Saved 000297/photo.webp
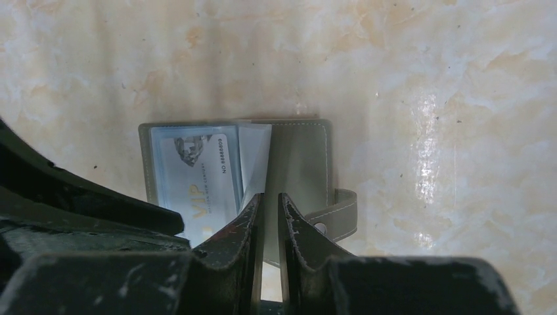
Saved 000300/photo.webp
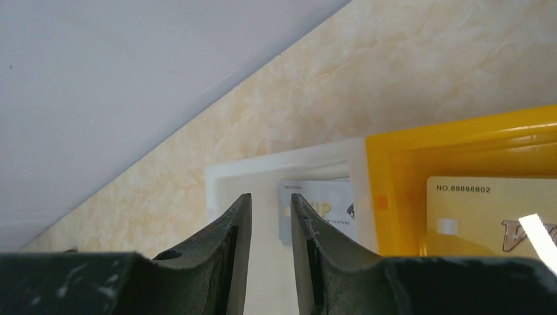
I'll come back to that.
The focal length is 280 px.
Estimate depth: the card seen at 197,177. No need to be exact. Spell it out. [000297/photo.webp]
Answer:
Eight inches
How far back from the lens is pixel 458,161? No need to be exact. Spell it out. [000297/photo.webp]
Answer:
Seven inches
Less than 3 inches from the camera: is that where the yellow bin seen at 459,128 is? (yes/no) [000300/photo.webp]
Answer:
No
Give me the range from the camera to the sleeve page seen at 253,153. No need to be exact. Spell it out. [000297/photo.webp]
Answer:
Eight inches
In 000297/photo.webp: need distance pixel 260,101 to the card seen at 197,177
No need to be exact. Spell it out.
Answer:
Three inches
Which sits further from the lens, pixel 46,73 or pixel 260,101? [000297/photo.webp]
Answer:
Pixel 46,73
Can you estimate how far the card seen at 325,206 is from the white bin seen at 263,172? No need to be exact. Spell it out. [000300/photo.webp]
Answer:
Three inches
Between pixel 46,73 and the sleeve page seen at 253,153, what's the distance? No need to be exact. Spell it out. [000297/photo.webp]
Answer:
Eight inches
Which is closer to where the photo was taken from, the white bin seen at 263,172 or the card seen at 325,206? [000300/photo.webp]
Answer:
The white bin
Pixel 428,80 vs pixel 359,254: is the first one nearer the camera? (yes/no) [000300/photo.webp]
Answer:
No
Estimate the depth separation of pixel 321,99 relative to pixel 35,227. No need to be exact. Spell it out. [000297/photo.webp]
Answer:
Three inches
